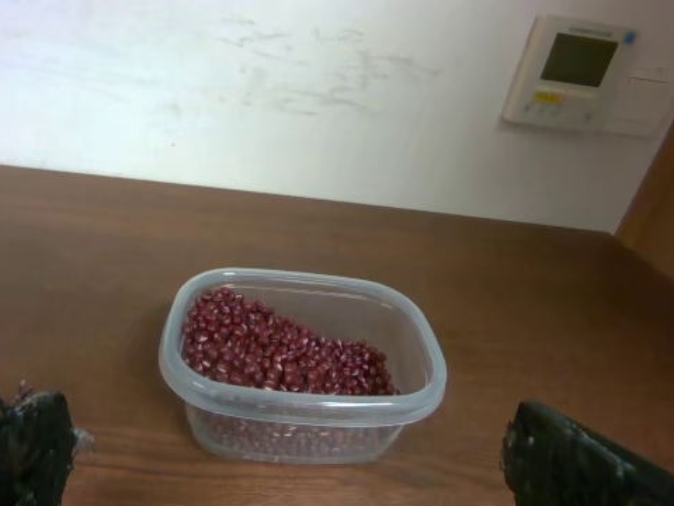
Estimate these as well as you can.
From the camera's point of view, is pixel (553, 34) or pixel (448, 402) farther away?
pixel (553, 34)
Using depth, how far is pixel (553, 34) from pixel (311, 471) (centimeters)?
57.7 cm
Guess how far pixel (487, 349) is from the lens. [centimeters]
41.9 cm
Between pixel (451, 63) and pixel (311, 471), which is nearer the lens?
pixel (311, 471)
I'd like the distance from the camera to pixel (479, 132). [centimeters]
63.3 cm
